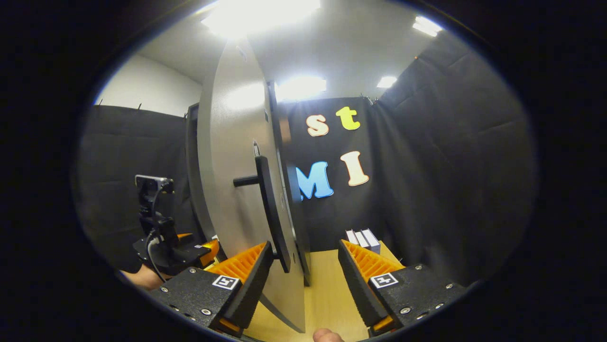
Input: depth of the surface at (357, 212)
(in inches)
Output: Looking through the camera, the surface at (357, 212) is about 40.3 in away.
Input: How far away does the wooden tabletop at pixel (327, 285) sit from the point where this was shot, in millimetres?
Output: The camera is separated from the wooden tabletop at pixel (327, 285) by 477 mm.
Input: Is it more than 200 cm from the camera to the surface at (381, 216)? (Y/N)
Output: N
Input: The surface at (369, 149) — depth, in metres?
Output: In camera coordinates, the surface at (369, 149) has a depth of 1.162 m.
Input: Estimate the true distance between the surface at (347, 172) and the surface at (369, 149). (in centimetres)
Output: The real-world distance between the surface at (347, 172) and the surface at (369, 149) is approximately 30.3 cm.
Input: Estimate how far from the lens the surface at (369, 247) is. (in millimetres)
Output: The estimated depth of the surface at (369, 247) from the camera is 424 mm.
